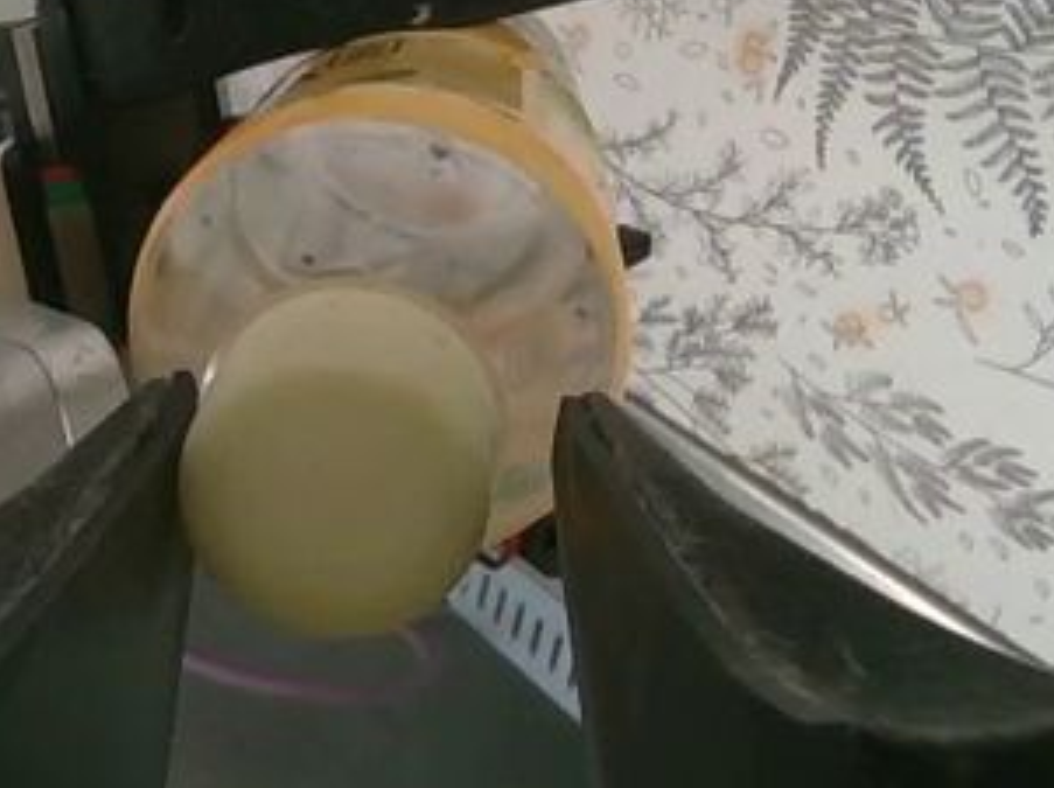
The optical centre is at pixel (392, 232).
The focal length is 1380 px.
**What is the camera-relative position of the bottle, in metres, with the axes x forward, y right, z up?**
(0.161, 0.001, 0.011)

